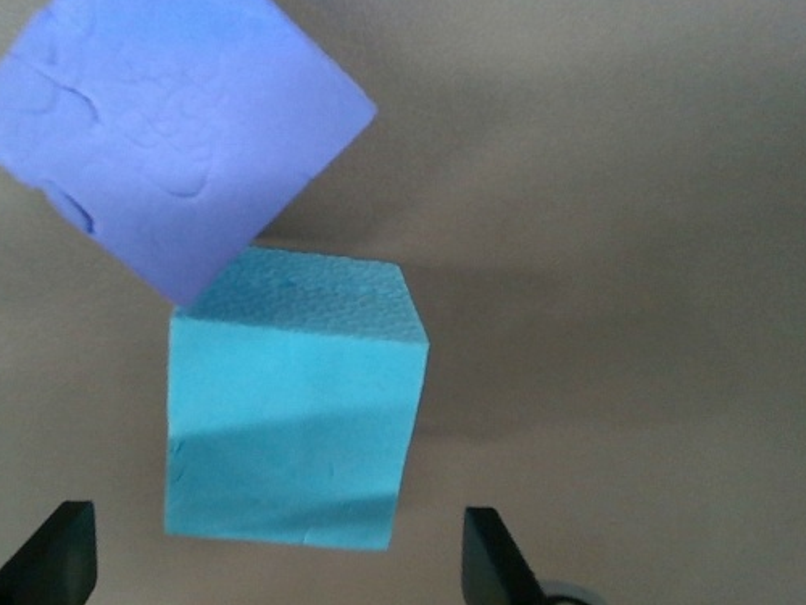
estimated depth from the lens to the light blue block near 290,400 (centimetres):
14
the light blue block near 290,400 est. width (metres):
0.06
